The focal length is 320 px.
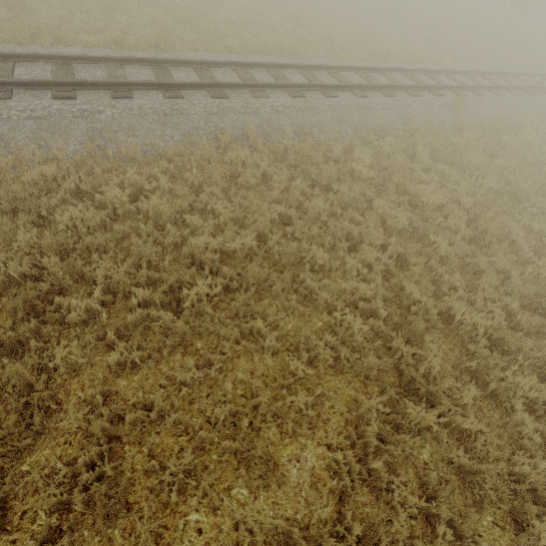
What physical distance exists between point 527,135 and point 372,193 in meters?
8.29

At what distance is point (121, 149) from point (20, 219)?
104 inches

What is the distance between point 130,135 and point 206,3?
13.1 meters

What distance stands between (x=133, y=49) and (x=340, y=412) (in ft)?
39.8

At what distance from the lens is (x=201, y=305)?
514 cm

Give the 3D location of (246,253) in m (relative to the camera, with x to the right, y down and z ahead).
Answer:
(-0.50, -0.39, 6.04)

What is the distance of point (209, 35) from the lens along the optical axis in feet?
41.1

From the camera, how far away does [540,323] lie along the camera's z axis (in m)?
5.95

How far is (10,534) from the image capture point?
3359mm

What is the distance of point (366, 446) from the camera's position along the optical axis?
14.2ft

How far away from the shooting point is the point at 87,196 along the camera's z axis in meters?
6.43

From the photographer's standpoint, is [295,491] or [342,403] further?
[342,403]

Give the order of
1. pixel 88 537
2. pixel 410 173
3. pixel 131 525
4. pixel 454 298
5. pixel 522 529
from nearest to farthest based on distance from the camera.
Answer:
1. pixel 88 537
2. pixel 131 525
3. pixel 522 529
4. pixel 454 298
5. pixel 410 173

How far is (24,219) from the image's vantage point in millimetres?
5474

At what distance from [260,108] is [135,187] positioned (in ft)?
14.5

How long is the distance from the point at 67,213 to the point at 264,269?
3377 mm

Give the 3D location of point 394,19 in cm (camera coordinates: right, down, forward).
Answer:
(833, -1733, 2079)

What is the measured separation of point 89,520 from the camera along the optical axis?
3.55 metres

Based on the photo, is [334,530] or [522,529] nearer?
[334,530]

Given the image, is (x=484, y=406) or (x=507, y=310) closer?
(x=484, y=406)

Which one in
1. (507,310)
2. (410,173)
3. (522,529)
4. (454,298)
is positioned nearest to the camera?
(522,529)

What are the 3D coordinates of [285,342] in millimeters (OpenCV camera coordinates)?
(214, 1107, 5172)

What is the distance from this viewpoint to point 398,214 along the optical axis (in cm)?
700
